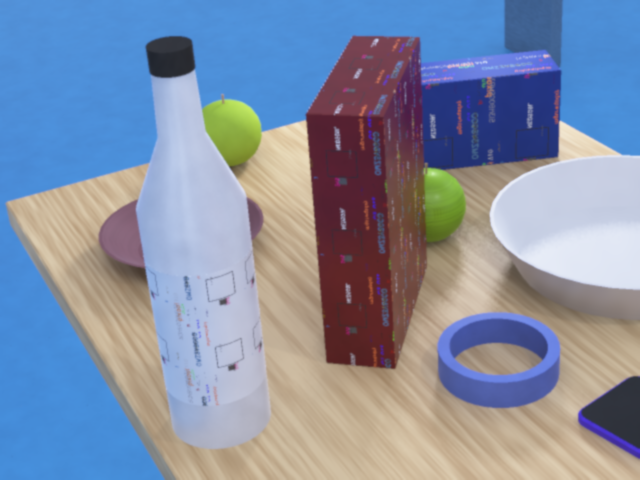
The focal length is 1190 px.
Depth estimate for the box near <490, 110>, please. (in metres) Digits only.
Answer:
1.22
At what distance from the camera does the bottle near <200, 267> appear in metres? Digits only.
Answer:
0.80
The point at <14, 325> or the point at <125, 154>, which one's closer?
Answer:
point at <14, 325>
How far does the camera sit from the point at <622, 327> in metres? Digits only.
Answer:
0.98
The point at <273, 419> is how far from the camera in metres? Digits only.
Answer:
0.90
